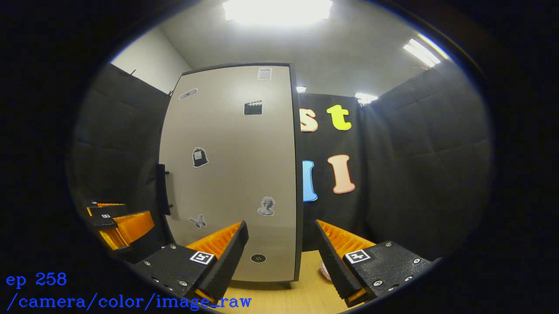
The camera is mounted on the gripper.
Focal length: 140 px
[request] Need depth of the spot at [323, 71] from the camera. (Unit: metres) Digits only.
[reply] 0.917
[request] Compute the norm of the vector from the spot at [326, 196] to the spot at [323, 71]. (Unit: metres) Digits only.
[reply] 1.123
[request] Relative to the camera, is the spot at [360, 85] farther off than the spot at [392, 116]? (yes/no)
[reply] yes
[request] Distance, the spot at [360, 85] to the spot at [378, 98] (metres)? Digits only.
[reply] 0.235
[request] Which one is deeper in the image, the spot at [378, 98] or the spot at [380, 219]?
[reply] spot at [378, 98]
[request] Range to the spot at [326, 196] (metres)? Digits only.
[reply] 0.857
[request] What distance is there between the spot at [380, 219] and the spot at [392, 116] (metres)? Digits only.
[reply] 0.842
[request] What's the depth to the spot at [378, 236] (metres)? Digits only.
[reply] 0.664
